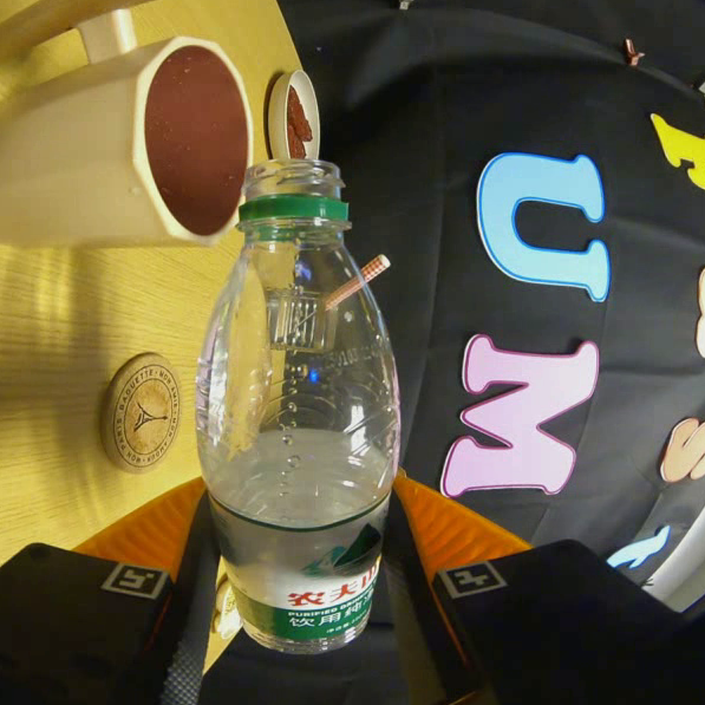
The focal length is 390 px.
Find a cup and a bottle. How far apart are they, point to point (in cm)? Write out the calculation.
Cup: at (103, 161), depth ~ 7.4 cm
Bottle: at (298, 393), depth ~ 9.4 cm
Offset across the image ~ 7.8 cm
Depth offset = 9.4 - 7.4 = 2.0 cm
Distance = sqrt(offset across the image**2 + depth offset**2) = sqrt(7.8**2 + 2.0**2) = 8.1 cm
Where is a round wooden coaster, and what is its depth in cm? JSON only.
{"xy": [139, 415], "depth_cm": 24.1}
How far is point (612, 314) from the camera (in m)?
0.57
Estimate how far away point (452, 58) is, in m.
0.67
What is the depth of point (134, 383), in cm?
23.7
